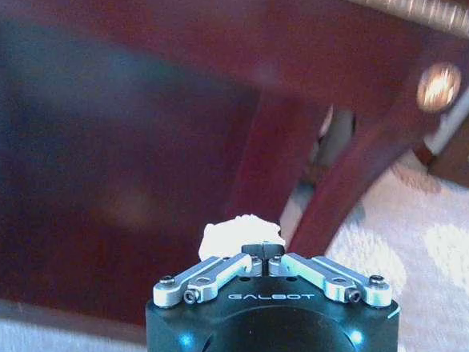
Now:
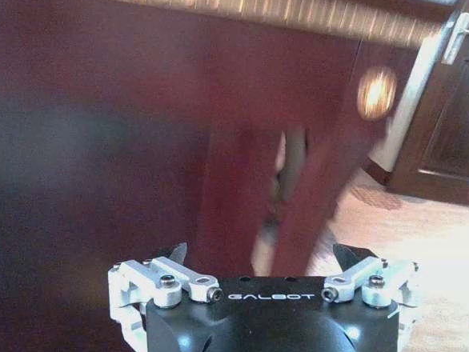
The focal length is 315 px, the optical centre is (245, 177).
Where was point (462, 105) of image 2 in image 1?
out of view
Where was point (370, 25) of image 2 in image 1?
[450, 16]
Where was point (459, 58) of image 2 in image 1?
out of view
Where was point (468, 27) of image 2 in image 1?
out of view
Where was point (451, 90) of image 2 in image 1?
out of view
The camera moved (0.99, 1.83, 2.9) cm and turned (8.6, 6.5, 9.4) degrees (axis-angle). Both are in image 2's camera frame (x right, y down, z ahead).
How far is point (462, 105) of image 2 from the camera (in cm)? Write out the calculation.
In image 1: out of view, so can't triangulate
Depth ≈ 164.9 cm
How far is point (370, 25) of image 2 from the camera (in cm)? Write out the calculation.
In image 1: (450, 16)
Lens distortion: small
Corrected for the turn = (450, 16) rotated by (-8.6, -6.5, -9.4) degrees = (370, 55)
Disparity in y = 55 − 25 = 30 px
Pixels from centre = 55 − 177 = -122 px
Depth = (focal length × move down − pixels from centre × move ahead) ÷ disparity = (315 × 1.83 − (-122) × 2.9) ÷ 30 = (576.45 − (-353.8)) ÷ 30 = 930.25 ÷ 30 = 31.0 cm
